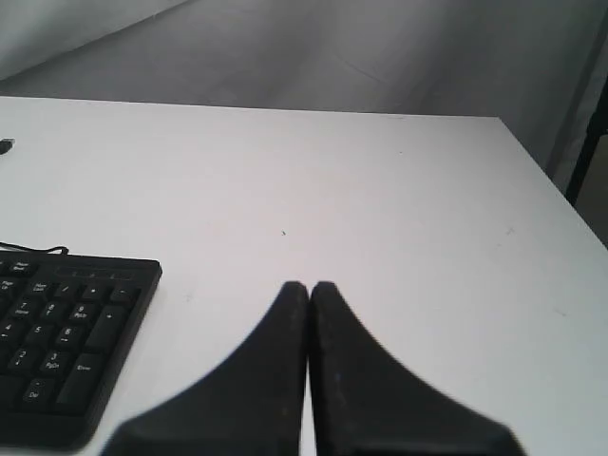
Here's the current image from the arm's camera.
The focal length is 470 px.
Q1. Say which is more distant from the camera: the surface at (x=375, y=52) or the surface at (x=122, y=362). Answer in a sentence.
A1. The surface at (x=375, y=52) lies farther out.

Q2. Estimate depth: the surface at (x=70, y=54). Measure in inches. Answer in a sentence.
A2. That's 33.3 inches.

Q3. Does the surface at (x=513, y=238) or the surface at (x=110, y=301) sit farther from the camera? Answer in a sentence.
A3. I think the surface at (x=513, y=238).

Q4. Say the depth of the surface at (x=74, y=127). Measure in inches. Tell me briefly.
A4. Estimated at 22.7 inches.

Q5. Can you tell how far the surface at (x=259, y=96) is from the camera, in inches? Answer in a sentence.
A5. It's about 34.4 inches away.

